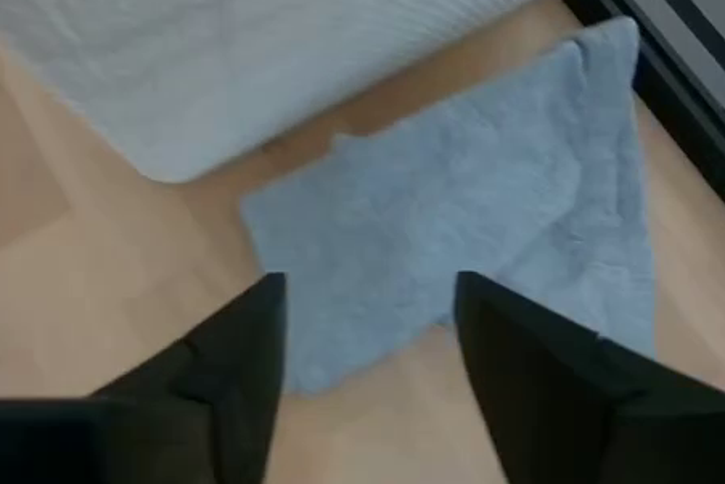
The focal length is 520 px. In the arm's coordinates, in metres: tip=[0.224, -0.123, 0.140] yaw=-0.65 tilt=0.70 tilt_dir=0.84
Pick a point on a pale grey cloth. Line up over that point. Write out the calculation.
Pale grey cloth: pixel (489, 187)
Where the gripper would land: (323, 342)
Offset right in the image ≈ 0.080 m
Offset up in the image ≈ 0.073 m
Image right, in the arm's axes = (cos(yaw), sin(yaw)) = (cos(-0.65), sin(-0.65)) = (0.796, -0.605)
Image up, in the arm's axes = (-sin(yaw), cos(yaw)) = (0.605, 0.796)
Move = offset right × image right + offset up × image up = 0.080 × (0.796, -0.605) + 0.073 × (0.605, 0.796) = (0.108, 0.010) m
Goal = tip + move = (0.224, -0.123) + (0.108, 0.010) = (0.332, -0.113) m
Length of the move = √(0.108² + 0.010²) = 0.108 m
Lined up to begin with (within 0.02 m)? 0.108 ≥ 0.02, so no
